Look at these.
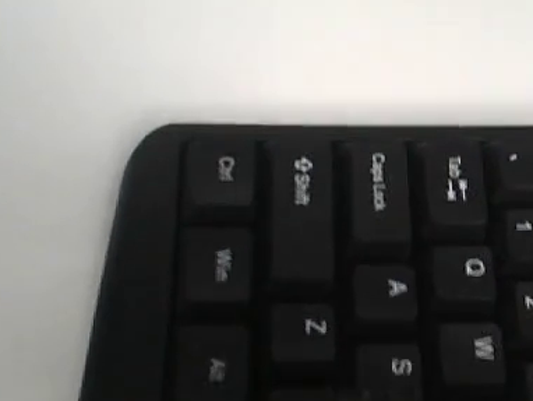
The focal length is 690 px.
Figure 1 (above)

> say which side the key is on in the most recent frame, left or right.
Right
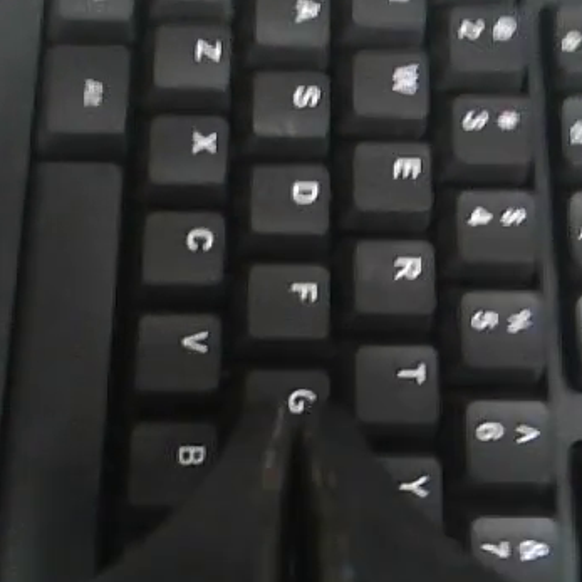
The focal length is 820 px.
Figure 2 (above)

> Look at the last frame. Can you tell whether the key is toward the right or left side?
Left
